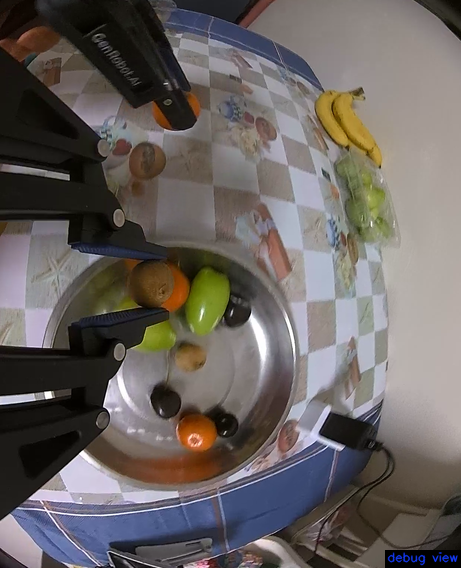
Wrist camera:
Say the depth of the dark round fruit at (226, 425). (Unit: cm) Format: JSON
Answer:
{"result_cm": 19.0}
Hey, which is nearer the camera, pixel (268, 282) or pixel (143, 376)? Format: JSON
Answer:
{"result": "pixel (143, 376)"}
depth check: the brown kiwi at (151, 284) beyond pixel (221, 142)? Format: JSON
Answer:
{"result": false}
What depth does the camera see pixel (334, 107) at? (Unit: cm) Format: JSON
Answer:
{"result_cm": 36.0}
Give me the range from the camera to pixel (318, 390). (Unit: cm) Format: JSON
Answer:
{"result_cm": 27.9}
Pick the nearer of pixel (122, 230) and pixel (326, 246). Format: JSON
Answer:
{"result": "pixel (122, 230)"}
